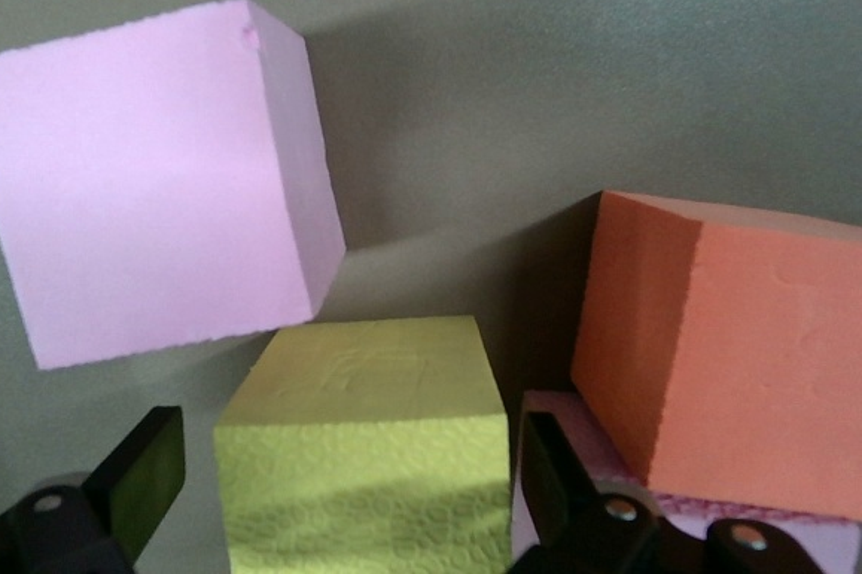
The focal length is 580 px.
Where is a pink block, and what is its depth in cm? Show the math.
Position in the image: (149, 150)
Edges: (120, 27), (196, 341)
Size in the image = √((196 - 120)² + (341 - 27)²) = 323 px
Actual size ≈ 6.2 cm
Distance = focal length × actual size / size in the image = 580 × 6.2 / 323 = 11.1 cm
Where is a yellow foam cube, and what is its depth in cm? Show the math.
Position in the image: (361, 439)
Edges: (215, 445), (506, 445)
Size in the image = 506 - 215 = 291 px
Actual size ≈ 5.9 cm
Distance = focal length × actual size / size in the image = 580 × 5.9 / 291 = 11.8 cm
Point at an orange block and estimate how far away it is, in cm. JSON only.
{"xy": [718, 366], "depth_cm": 11.7}
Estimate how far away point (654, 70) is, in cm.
16.4
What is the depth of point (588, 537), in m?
0.096
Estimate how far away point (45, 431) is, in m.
0.187
